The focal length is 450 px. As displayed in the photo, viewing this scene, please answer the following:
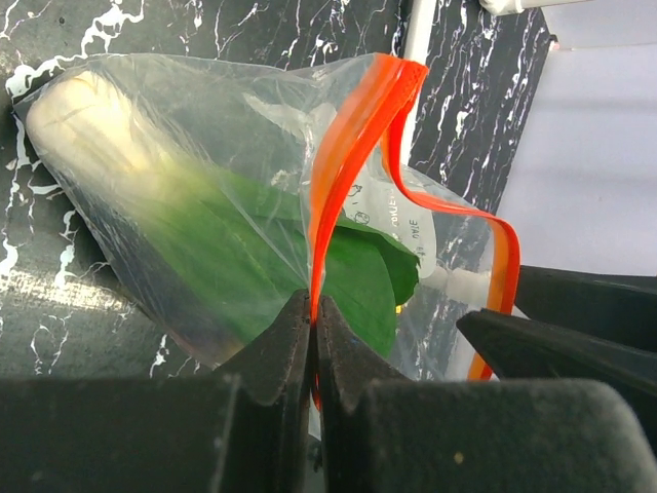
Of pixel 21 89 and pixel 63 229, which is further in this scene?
pixel 63 229

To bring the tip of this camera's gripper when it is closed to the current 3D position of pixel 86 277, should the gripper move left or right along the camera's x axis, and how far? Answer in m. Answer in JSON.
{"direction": "left", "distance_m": 0.165}

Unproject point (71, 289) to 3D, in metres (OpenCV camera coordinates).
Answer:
(-0.178, 0.029, 0.301)

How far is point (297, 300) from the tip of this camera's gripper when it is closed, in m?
0.017

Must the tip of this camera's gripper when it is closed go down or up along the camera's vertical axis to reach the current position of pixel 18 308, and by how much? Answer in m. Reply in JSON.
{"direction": "down", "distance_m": 0.021}

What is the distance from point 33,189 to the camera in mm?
272

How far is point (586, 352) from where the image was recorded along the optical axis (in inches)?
6.03

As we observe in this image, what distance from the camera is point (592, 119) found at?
0.829 meters

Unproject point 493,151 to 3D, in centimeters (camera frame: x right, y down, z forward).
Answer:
(28.3, -16.3, 76.7)

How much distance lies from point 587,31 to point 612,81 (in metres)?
0.105

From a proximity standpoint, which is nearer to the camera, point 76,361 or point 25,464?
point 25,464

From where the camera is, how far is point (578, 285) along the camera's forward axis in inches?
7.54

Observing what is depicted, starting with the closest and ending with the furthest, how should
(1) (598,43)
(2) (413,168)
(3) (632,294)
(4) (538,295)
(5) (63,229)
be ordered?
(3) (632,294) < (4) (538,295) < (5) (63,229) < (2) (413,168) < (1) (598,43)

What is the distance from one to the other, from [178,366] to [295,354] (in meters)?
0.326

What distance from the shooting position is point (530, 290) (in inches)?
8.05

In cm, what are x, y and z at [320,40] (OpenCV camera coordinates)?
(-0.7, -19.6, 42.2)

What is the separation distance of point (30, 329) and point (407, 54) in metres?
0.451

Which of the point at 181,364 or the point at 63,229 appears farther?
the point at 181,364

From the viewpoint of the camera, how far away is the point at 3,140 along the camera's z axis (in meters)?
0.256

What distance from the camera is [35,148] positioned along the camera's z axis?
0.840ft

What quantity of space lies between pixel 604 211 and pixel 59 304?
0.830 metres

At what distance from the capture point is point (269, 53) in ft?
1.254

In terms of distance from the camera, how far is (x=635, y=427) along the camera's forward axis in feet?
0.106

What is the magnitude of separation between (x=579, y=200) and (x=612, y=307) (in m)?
0.716

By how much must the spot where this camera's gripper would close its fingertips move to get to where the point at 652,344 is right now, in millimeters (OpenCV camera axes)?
(138, 21, 33)

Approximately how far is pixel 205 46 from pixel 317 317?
292 mm

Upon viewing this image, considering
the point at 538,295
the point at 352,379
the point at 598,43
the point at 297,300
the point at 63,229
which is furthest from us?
the point at 598,43
